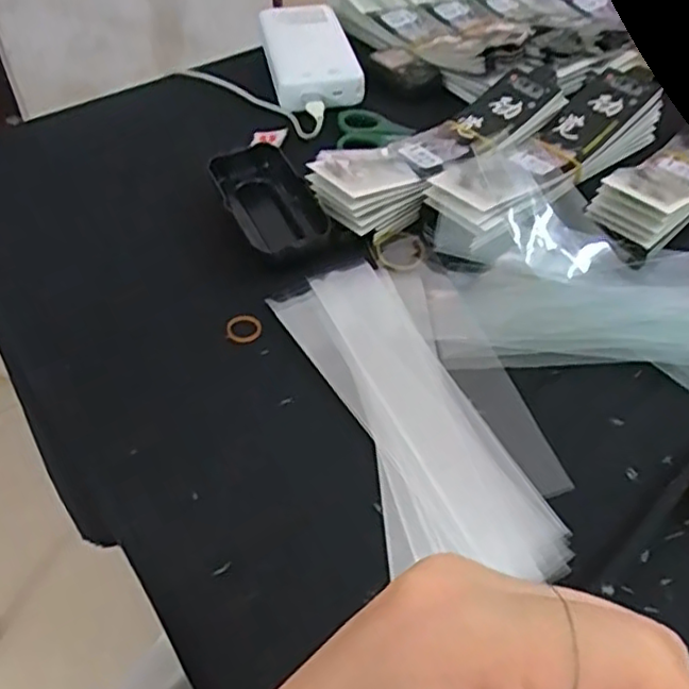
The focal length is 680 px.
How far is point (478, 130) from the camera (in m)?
0.459
